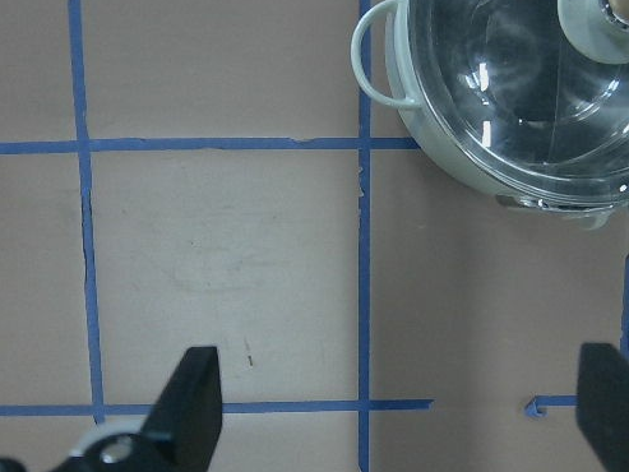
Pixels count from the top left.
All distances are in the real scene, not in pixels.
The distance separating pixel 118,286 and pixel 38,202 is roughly 10 cm.
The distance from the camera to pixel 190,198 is 51 cm.
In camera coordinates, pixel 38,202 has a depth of 51 cm.
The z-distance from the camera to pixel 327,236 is 51 cm.
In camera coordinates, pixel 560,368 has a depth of 52 cm.
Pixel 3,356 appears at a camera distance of 52 cm.
